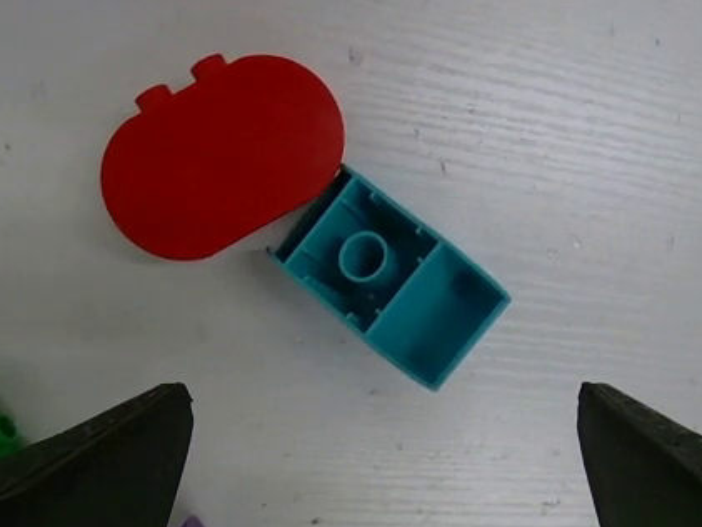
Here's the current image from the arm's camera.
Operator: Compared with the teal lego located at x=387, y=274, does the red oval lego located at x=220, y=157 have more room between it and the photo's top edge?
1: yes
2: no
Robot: 2
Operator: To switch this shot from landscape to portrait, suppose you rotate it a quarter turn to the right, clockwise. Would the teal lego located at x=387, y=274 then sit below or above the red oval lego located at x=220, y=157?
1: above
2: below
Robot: 2
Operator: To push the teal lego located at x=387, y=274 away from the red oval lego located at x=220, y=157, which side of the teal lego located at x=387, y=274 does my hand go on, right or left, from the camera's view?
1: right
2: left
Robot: 2
